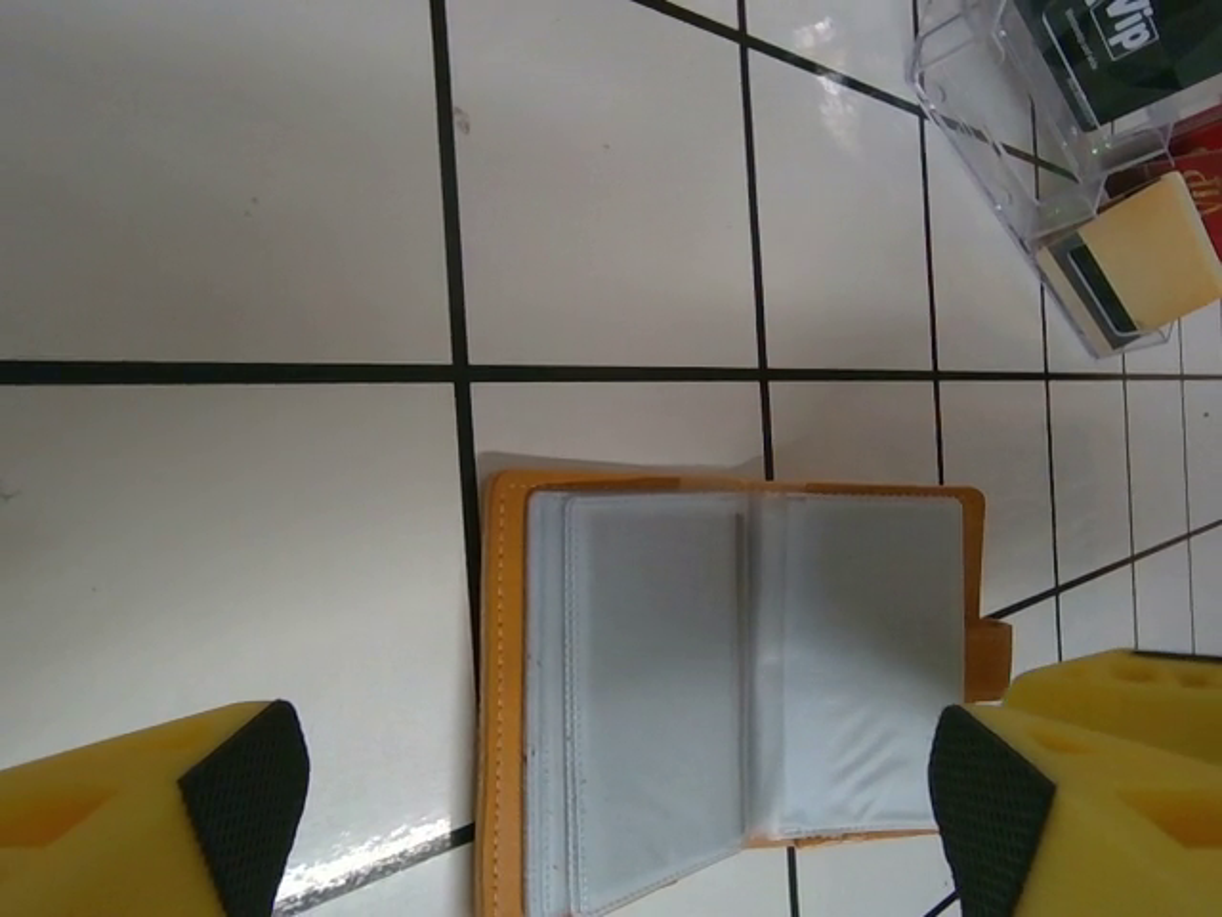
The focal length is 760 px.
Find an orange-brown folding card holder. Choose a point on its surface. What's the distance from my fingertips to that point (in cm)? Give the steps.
Where the fingertips would meet: pixel (618, 738), depth ≈ 9.4 cm
Orange-brown folding card holder: pixel (722, 667), depth ≈ 19.7 cm
Forward = object depth − fingertip depth = 19.7 − 9.4 = 10.3 cm
Right of the fingertips ≈ 2.9 cm
Down from the fingertips ≈ 1.9 cm
Distance = √(forward² + right² + down²) = √(10.3² + 2.9² + 1.9²) = 10.9 cm
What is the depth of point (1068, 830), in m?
0.067
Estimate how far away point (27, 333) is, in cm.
11.8
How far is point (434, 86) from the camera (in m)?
0.161
